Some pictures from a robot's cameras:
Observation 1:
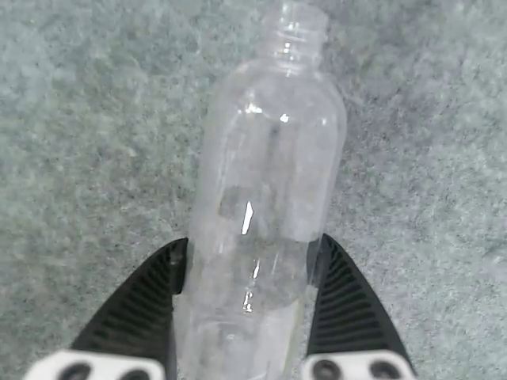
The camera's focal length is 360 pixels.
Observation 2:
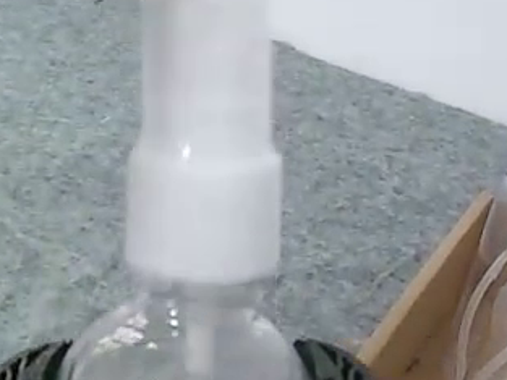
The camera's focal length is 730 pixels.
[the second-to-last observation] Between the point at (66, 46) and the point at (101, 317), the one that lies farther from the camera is the point at (66, 46).
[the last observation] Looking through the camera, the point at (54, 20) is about 49 cm away.
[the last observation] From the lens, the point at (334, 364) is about 12 cm away.
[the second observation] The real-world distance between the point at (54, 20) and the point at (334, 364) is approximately 42 cm.
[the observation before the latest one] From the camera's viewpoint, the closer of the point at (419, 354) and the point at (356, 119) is the point at (356, 119).
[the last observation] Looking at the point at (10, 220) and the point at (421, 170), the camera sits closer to the point at (10, 220).
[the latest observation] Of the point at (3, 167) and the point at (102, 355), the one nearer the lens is the point at (102, 355).
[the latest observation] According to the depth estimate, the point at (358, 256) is 36 cm from the camera.
